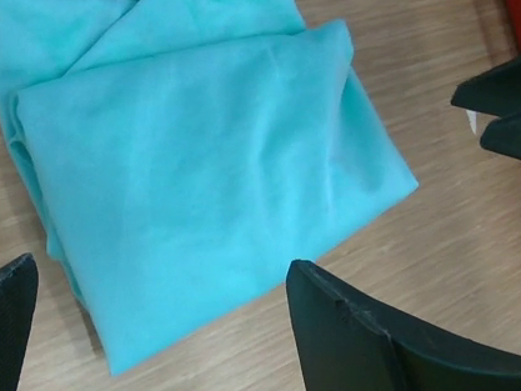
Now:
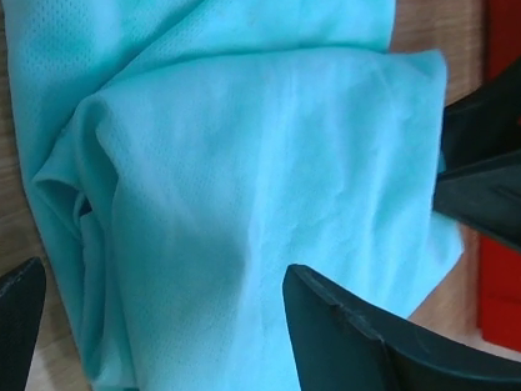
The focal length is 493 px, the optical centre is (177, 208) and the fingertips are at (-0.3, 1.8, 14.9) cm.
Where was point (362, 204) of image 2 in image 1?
[245, 140]
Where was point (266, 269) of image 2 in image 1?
[156, 186]
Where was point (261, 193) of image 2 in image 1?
[143, 139]
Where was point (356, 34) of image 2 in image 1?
[261, 27]
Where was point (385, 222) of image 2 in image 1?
[275, 153]
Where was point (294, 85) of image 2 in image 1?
[172, 71]
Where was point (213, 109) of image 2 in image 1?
[98, 93]
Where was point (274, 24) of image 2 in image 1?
[172, 36]
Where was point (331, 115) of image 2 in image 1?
[214, 85]
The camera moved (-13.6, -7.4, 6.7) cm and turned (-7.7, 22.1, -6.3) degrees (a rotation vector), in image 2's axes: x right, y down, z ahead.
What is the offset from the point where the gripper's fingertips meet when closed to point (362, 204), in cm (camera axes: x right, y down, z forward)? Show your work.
Same point in image 1: (245, 140)
Lens distortion: small
With the camera's turn undone = (245, 140) rotated by (7.7, -22.1, 6.3) degrees = (63, 66)
Parallax in x = 63 − 362 = -299 px
Pixels from centre = 63 − 177 = -114 px
Depth = (focal length × move right − pixels from centre × move ahead) ÷ parallax = (493 × (-13.6) − (-114) × 6.7) ÷ (-299) = (-6704.8 − (-763.8)) ÷ (-299) = -5941 ÷ (-299) = 19.9 cm
Right of the camera = (x − centre x) × depth ÷ focal length = (362 − 177) × 19.9 ÷ 493 = 7.5 cm
Down from the camera = (y − centre y) × depth ÷ focal length = (204 − 208) × 19.9 ÷ 493 = -0.2 cm
From the fingertips = (right, down, depth) − fingertips = (7.5, -0.2, 19.9) − (-0.3, 1.8, 14.9) = (7.8, -2.0, 5.0) cm
Between the fingers? no
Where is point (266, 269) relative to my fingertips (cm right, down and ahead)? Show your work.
Same point in image 1: (156, 186)
Lens distortion: small
With the camera's turn undone = (156, 186) rotated by (7.7, -22.1, 6.3) degrees = (-43, 99)
Parallax in x = -43 − 266 = -309 px
Pixels from centre = -43 − 177 = -220 px
Depth = (focal length × move right − pixels from centre × move ahead) ÷ parallax = (493 × (-13.6) − (-220) × 6.7) ÷ (-309) = (-6704.8 − (-1474)) ÷ (-309) = -5230.8 ÷ (-309) = 16.9 cm
Right of the camera = (x − centre x) × depth ÷ focal length = (266 − 177) × 16.9 ÷ 493 = 3.1 cm
Down from the camera = (y − centre y) × depth ÷ focal length = (269 − 208) × 16.9 ÷ 493 = 2.1 cm
From the fingertips = (right, down, depth) − fingertips = (3.1, 2.1, 16.9) − (-0.3, 1.8, 14.9) = (3.4, 0.3, 2.0) cm
Between the fingers? maybe
